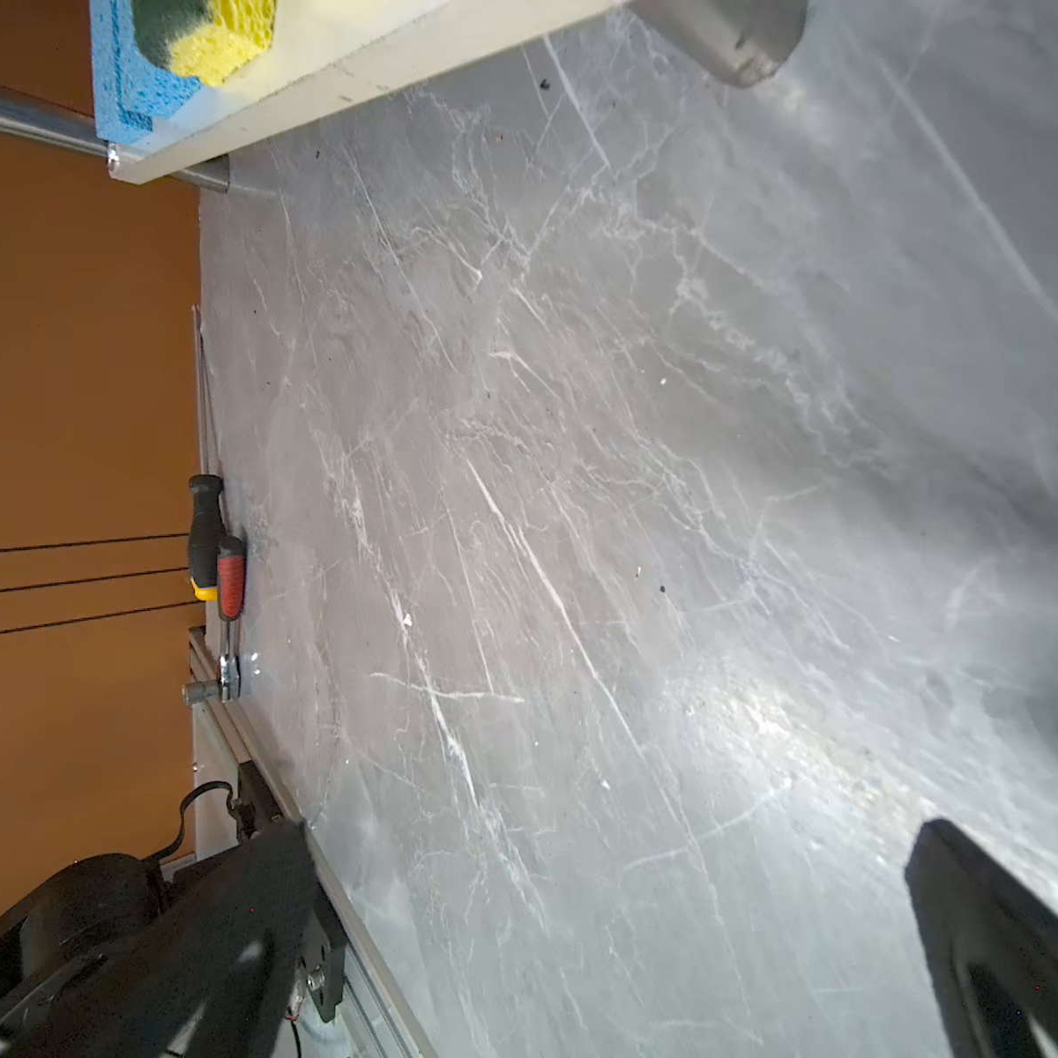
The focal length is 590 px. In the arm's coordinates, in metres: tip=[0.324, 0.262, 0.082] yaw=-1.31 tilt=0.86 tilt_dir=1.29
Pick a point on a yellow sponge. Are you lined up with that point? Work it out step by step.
Yellow sponge: at (199, 38)
Going straight down, the gripper lands at: (810, 722)
Offset right in the image ≈ -0.160 m
Offset up in the image ≈ 0.181 m
Image right, in the arm's axes = (cos(yaw), sin(yaw)) = (cos(-1.31), sin(-1.31)) = (0.258, -0.966)
Image up, in the arm's axes = (-sin(yaw), cos(yaw)) = (0.966, 0.258)
Move = offset right * image right + offset up * image up = -0.160 * (0.258, -0.966) + 0.181 * (0.966, 0.258) = (0.134, 0.201) m
Target = tip + move = (0.324, 0.262) + (0.134, 0.201) = (0.458, 0.463) m
Length of the move = sqrt(0.134^2 + 0.201^2) = 0.242 m
Lined up (within 0.02 m)? 0.242 >= 0.02, so no
